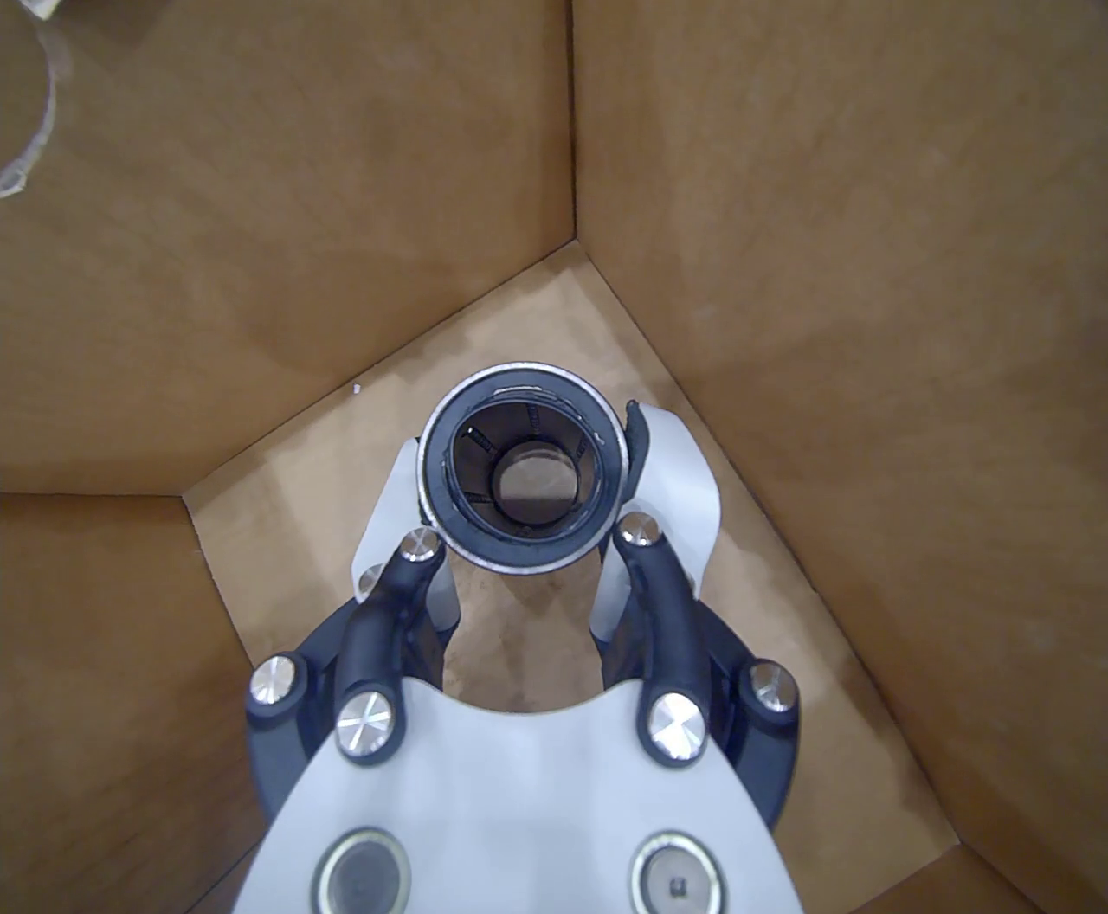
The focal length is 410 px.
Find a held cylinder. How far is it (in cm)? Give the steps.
Pixel: (522, 407)
Edges: (521, 365), (521, 574)
Size in pixels = 574 - 365 = 209 px
Real size ≈ 4.9 cm
Distance from the camera = focal length * real size / size in pixels = 410 * 4.9 / 209 = 9.6 cm
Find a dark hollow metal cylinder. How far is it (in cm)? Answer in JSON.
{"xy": [458, 528], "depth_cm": 9.7}
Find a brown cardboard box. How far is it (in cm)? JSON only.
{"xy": [780, 259], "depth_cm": 7.7}
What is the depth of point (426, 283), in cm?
15.0
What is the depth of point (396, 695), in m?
0.060
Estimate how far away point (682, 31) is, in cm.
6.5
